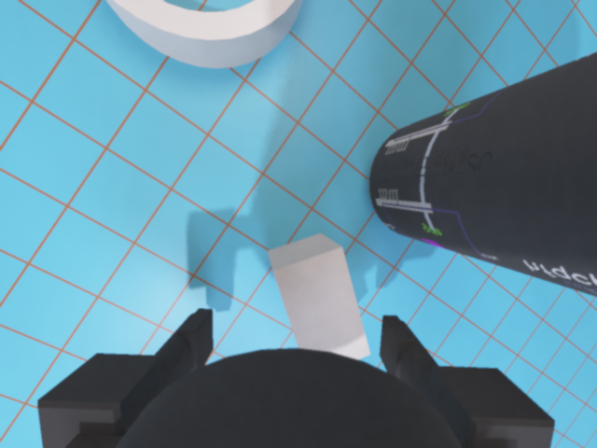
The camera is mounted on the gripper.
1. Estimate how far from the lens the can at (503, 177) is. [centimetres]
6.6
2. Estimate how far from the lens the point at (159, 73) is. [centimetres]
11.6
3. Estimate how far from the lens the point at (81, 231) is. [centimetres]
11.9
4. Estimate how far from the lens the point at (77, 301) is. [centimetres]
12.3
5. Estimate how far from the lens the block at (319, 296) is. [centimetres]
11.1
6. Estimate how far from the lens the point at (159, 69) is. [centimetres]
11.5
